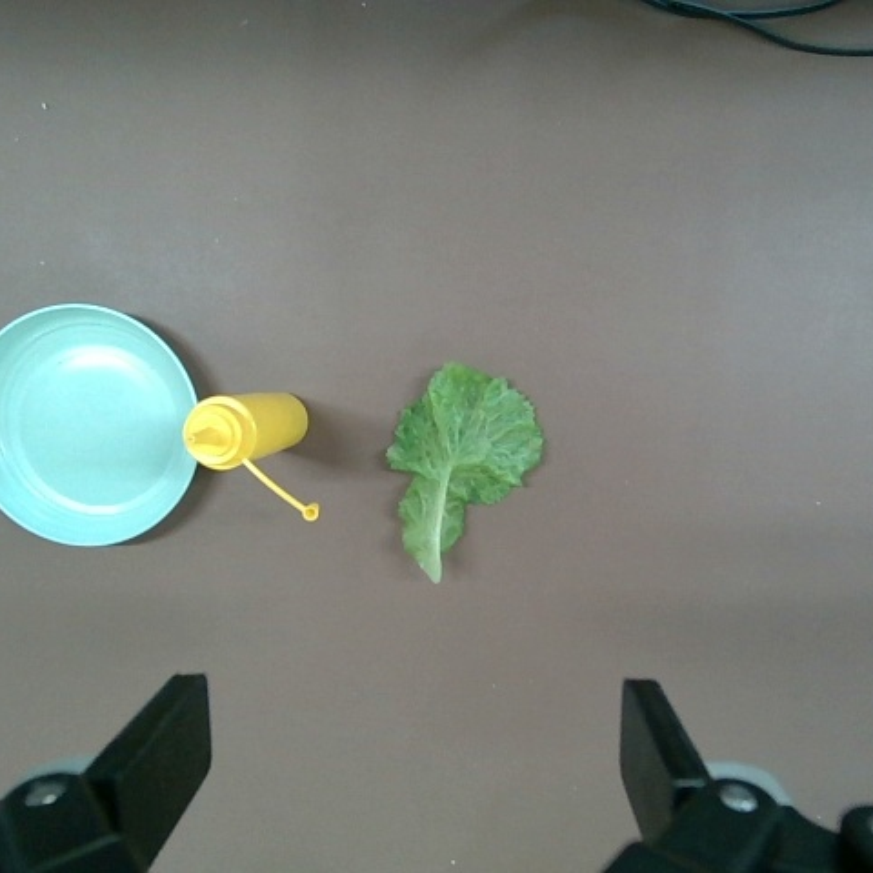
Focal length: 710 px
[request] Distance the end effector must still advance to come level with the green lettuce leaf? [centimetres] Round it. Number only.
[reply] 41
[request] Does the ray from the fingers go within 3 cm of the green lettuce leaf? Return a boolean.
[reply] true
